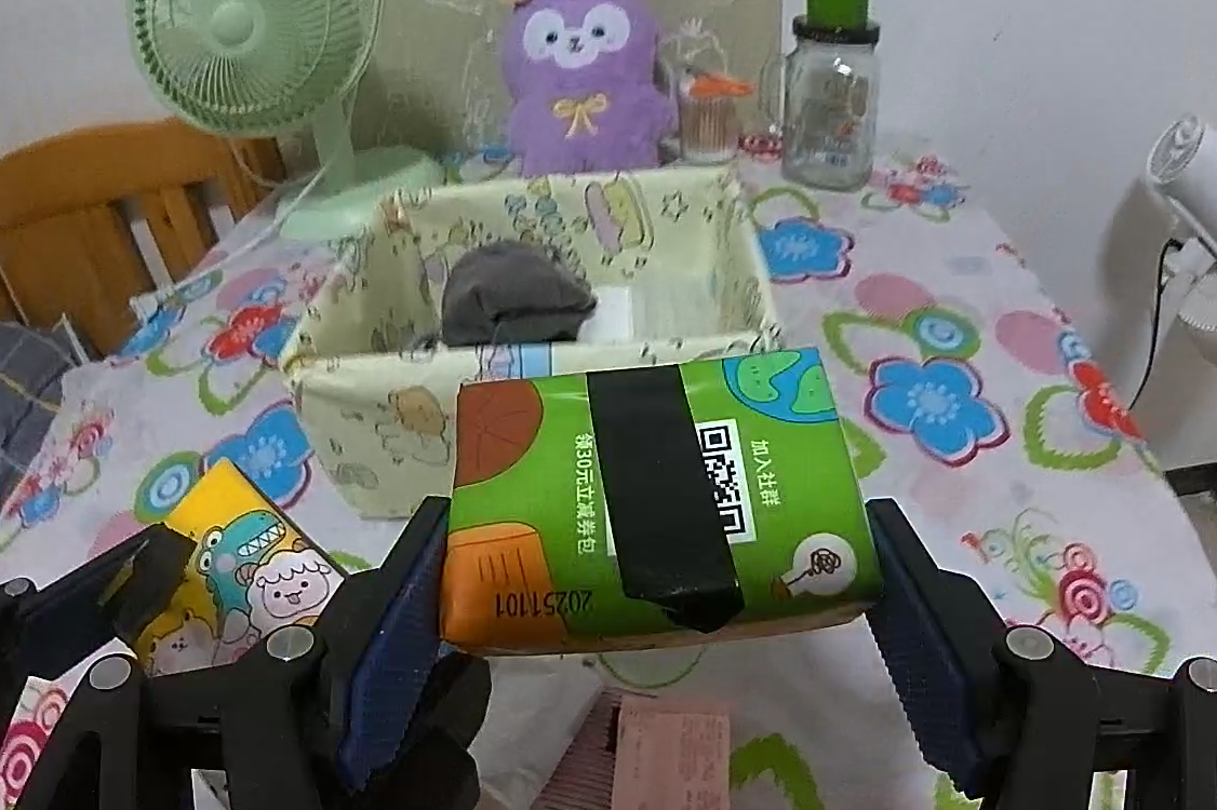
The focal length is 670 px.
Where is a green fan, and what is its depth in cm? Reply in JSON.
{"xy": [255, 17], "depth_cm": 36.7}
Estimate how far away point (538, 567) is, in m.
0.099
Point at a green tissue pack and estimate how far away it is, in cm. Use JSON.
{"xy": [655, 493], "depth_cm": 10.7}
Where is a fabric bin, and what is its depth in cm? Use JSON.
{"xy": [362, 417], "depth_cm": 23.8}
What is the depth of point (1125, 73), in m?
0.580
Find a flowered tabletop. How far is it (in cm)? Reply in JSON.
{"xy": [966, 374], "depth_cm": 35.2}
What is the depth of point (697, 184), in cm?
34.9
